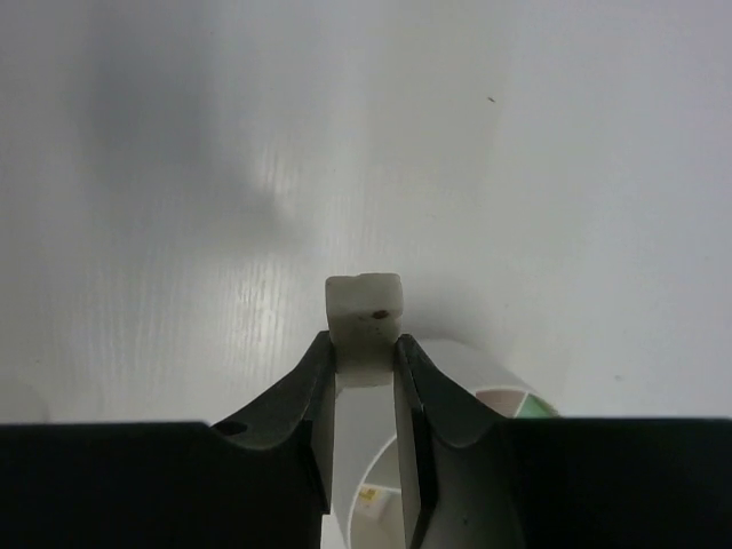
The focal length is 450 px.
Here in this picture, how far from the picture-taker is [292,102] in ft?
0.84

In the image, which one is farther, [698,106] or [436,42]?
[698,106]

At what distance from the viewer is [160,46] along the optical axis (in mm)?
228

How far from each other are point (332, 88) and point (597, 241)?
234 mm

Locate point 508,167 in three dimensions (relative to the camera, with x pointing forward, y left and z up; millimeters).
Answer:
(309, -92, 78)

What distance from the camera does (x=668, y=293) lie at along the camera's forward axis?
1.284 feet

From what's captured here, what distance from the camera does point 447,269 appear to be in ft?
1.03

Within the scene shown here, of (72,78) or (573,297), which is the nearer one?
(72,78)

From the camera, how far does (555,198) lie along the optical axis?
32.8cm

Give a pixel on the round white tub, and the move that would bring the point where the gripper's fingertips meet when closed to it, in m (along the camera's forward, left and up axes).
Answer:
[475, 381], offset (0.104, -0.059, -0.035)

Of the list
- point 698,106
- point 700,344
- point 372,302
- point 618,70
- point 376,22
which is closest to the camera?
point 372,302

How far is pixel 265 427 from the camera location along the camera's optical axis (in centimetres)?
7.6

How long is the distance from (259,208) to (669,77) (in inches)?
12.47

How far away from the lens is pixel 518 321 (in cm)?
34.7

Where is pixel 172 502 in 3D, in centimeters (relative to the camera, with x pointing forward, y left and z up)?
(3.6, 1.6, -1.8)

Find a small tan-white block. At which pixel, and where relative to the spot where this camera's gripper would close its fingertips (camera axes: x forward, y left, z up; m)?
(364, 300), offset (-0.014, 0.000, 0.016)

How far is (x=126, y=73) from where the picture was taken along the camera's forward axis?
22.7 cm

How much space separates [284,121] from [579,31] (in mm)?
209

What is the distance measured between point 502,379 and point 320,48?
0.22m
